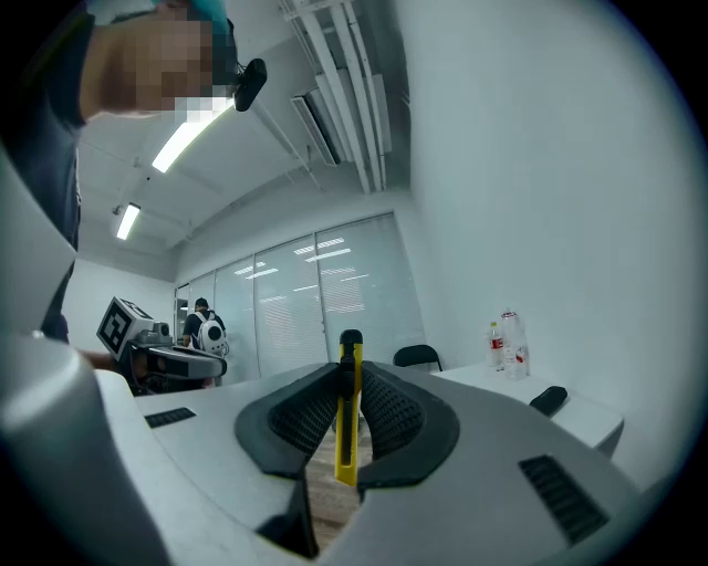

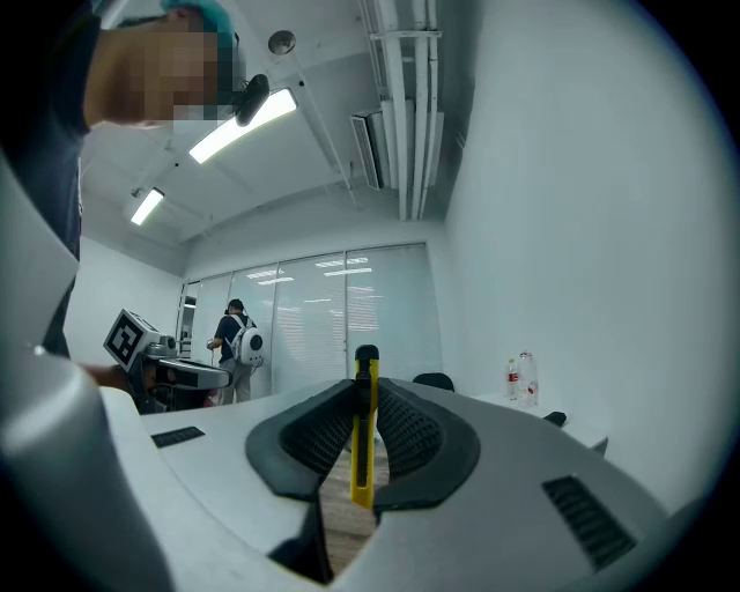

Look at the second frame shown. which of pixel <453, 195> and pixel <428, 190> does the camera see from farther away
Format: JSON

{"result": "pixel <428, 190>"}

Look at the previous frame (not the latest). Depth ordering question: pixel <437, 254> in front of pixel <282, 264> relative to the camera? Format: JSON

{"result": true}

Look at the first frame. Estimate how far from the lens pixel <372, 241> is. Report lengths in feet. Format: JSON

{"result_ft": 6.7}

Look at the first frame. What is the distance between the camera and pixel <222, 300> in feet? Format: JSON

{"result_ft": 8.2}

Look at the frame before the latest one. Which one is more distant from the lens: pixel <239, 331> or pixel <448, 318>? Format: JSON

{"result": "pixel <239, 331>"}

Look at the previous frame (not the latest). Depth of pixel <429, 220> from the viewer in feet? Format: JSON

{"result_ft": 5.1}

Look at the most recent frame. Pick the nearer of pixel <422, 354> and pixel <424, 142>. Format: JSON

{"result": "pixel <424, 142>"}

